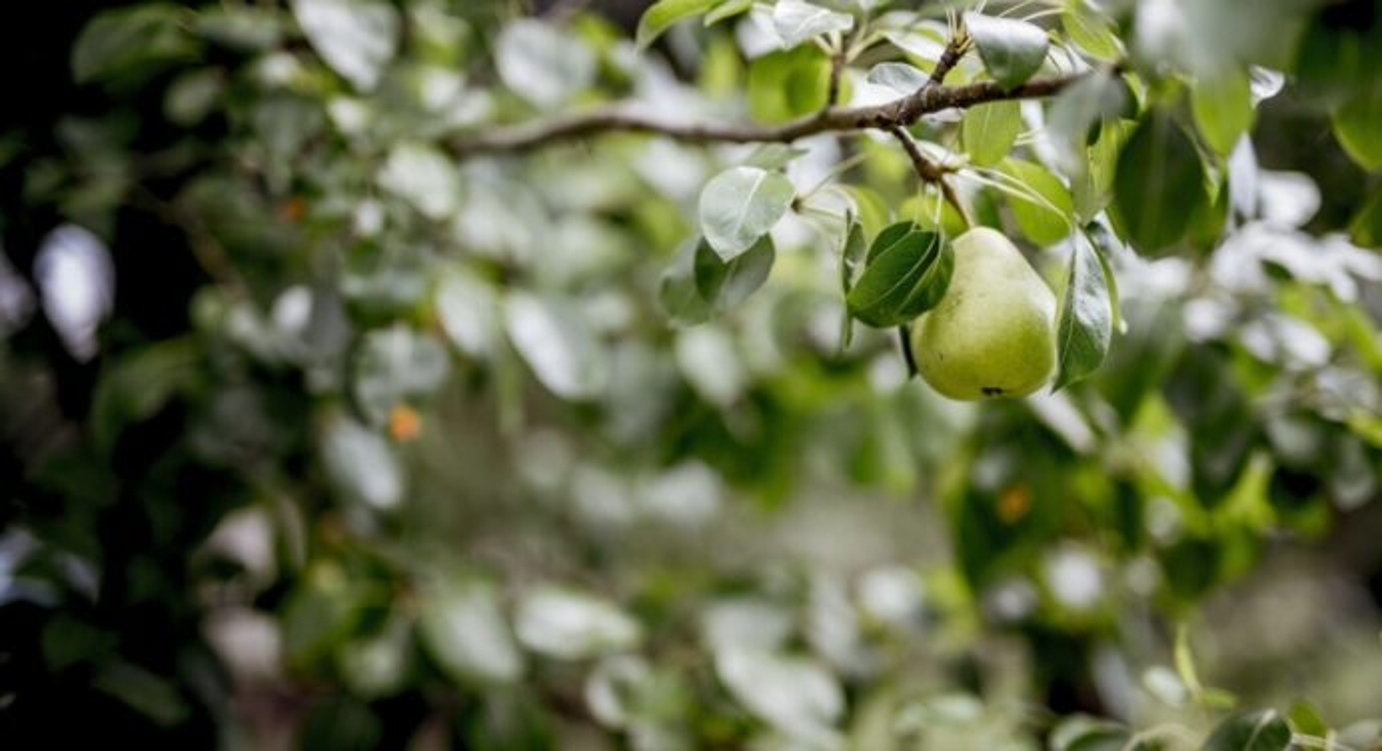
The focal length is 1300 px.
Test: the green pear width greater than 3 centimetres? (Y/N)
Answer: Y
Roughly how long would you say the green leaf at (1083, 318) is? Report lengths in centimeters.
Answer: 5.8
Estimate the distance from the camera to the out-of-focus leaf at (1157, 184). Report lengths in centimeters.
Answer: 51.2
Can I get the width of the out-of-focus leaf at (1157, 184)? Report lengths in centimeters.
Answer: 3.5
